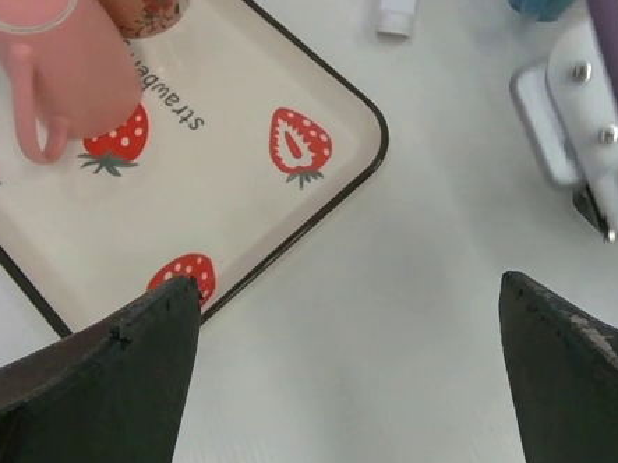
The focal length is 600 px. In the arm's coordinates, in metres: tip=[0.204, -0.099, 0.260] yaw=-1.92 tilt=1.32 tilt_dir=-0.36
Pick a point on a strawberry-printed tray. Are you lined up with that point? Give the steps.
Strawberry-printed tray: pixel (187, 195)
Going straight down, the gripper lands at: (340, 413)
Gap right in the picture ~ -0.109 m
Gap up in the picture ~ 0.148 m
Picture right, in the arm's axes = (cos(yaw), sin(yaw)) = (cos(-1.92), sin(-1.92)) = (-0.342, -0.940)
Picture up, in the arm's axes = (-sin(yaw), cos(yaw)) = (0.940, -0.342)
Move = gap right * picture right + gap up * picture up = -0.109 * (-0.342, -0.940) + 0.148 * (0.940, -0.342) = (0.176, 0.052) m
Goal = tip + move = (0.204, -0.099) + (0.176, 0.052) = (0.380, -0.047) m
Length of the move = sqrt(0.176**2 + 0.052**2) = 0.184 m
Lined up (within 0.02 m)? 0.184 >= 0.02, so no
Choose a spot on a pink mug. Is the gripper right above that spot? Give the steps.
Pink mug: pixel (60, 49)
Going straight down, the gripper lands at: (340, 413)
Gap right in the picture ~ -0.175 m
Gap up in the picture ~ 0.205 m
Picture right, in the arm's axes = (cos(yaw), sin(yaw)) = (cos(-1.92), sin(-1.92)) = (-0.342, -0.940)
Picture up, in the arm's axes = (-sin(yaw), cos(yaw)) = (0.940, -0.342)
Move = gap right * picture right + gap up * picture up = -0.175 * (-0.342, -0.940) + 0.205 * (0.940, -0.342) = (0.253, 0.094) m
Goal = tip + move = (0.204, -0.099) + (0.253, 0.094) = (0.457, -0.005) m
Length of the move = sqrt(0.253**2 + 0.094**2) = 0.270 m
Lined up (within 0.02 m)? 0.270 >= 0.02, so no
